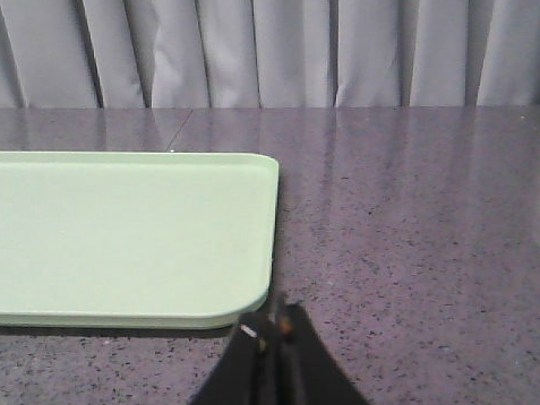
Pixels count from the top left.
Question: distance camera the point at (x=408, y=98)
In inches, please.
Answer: That's 29.6 inches.

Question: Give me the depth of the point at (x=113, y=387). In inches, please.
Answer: Somewhere near 9.8 inches.

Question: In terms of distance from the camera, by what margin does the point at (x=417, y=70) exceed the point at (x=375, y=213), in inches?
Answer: I'd say 11.9 inches.

